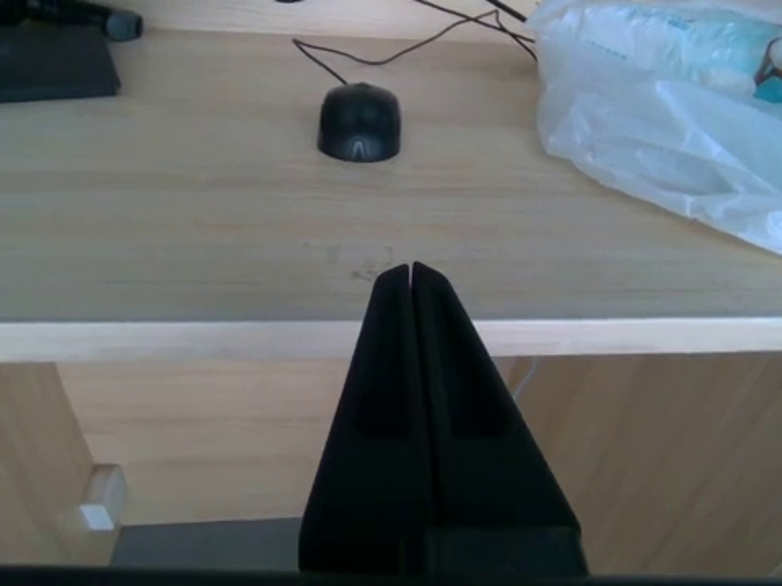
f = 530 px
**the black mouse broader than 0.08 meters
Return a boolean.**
False

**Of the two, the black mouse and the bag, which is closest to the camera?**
bag

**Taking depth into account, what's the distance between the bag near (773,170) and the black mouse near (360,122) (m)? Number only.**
0.226

